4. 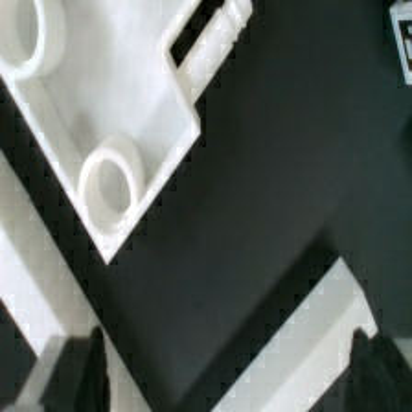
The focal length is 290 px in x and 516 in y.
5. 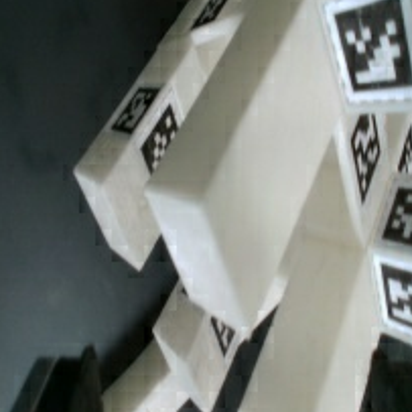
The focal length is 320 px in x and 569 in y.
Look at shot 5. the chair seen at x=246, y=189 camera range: 10 cm.
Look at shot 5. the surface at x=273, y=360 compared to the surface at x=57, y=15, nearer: The surface at x=273, y=360.
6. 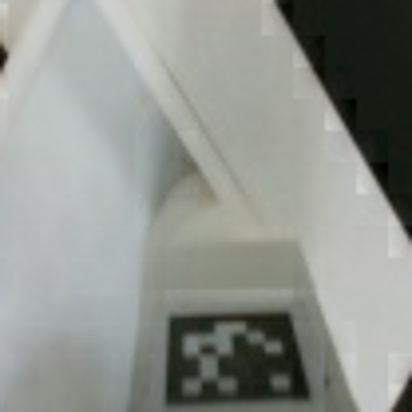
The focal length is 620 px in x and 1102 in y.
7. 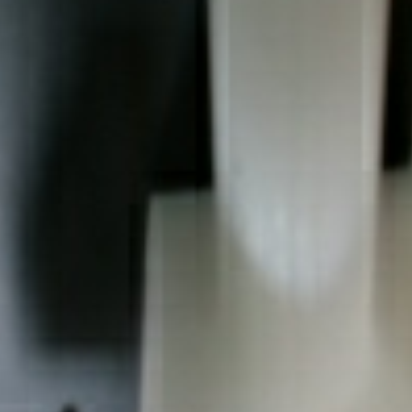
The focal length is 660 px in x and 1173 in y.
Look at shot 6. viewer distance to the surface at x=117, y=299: 16 cm.
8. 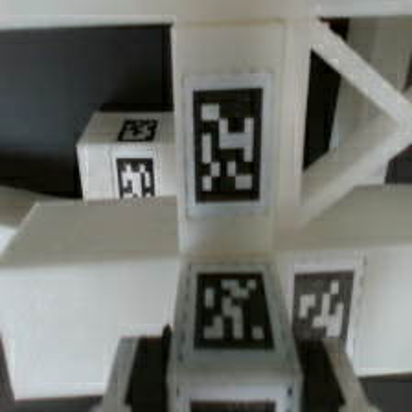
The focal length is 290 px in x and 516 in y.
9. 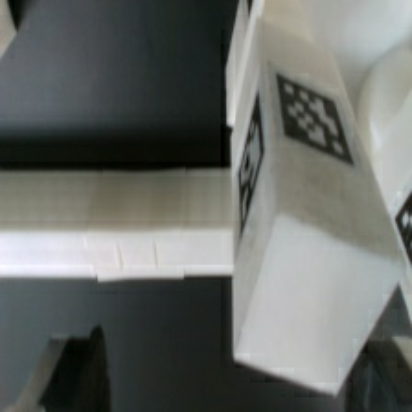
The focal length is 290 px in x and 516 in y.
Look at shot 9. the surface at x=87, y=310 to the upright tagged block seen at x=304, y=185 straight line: 21 cm.
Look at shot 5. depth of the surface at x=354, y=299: 14 cm.
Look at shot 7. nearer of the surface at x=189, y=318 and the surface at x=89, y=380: The surface at x=189, y=318.
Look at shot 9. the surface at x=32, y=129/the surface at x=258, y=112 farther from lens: The surface at x=32, y=129.
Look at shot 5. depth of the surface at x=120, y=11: 19 cm.
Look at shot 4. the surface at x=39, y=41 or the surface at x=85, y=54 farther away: The surface at x=85, y=54.
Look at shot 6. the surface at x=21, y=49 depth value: 13 cm.
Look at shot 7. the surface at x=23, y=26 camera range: 7 cm.
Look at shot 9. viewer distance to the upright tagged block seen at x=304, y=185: 7 cm.
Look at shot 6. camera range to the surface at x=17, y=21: 14 cm.
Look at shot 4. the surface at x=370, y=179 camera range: 20 cm.
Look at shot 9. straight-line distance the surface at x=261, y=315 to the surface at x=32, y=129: 15 cm.
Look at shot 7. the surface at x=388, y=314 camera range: 6 cm.
